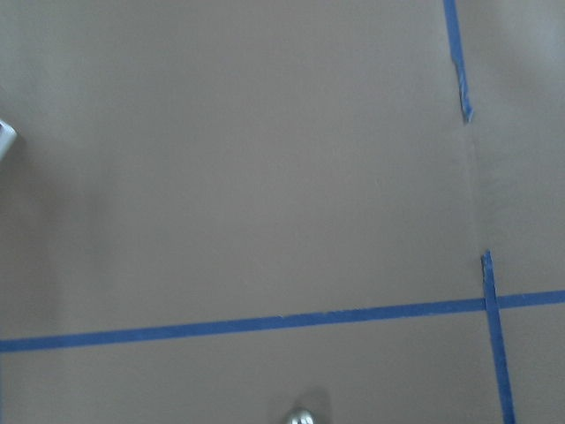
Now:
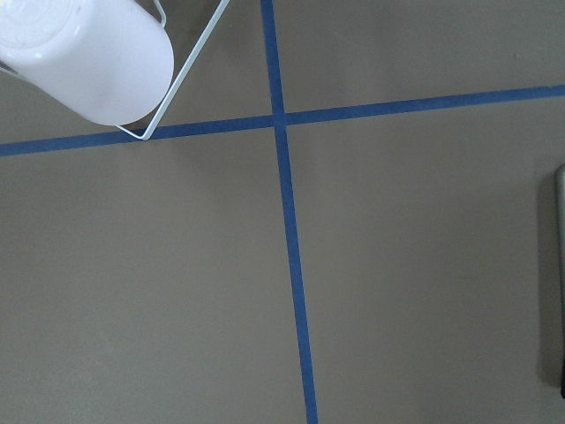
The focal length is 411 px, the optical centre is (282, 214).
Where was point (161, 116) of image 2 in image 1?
out of view
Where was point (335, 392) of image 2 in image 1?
out of view
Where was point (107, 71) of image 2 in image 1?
out of view
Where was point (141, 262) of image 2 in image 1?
out of view
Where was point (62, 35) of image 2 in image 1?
out of view
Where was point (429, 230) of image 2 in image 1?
out of view
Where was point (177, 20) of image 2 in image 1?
out of view
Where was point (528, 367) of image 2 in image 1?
out of view
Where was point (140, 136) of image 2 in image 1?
out of view
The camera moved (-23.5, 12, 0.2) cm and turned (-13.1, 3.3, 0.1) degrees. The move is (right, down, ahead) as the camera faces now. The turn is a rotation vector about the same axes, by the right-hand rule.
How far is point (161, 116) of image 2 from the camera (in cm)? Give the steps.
Same point in image 1: out of view, so can't triangulate
Depth by eye ≈ 33.8 cm
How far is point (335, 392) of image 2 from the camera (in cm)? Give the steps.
Same point in image 1: out of view, so can't triangulate
Depth by eye ≈ 36.9 cm
